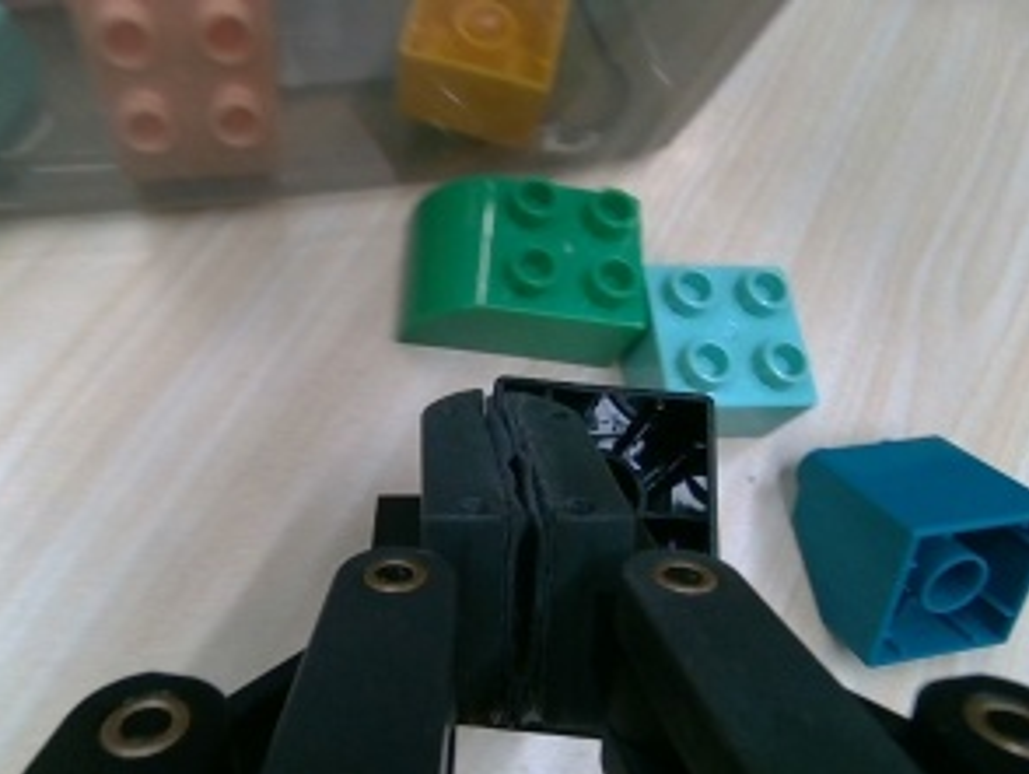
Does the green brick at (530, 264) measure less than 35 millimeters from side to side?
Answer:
no
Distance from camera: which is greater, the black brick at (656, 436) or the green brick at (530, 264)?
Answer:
green brick
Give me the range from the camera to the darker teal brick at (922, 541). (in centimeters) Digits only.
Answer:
13.8
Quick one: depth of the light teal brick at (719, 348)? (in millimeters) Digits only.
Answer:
147
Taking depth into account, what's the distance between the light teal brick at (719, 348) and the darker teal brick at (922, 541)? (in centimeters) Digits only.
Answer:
5.0
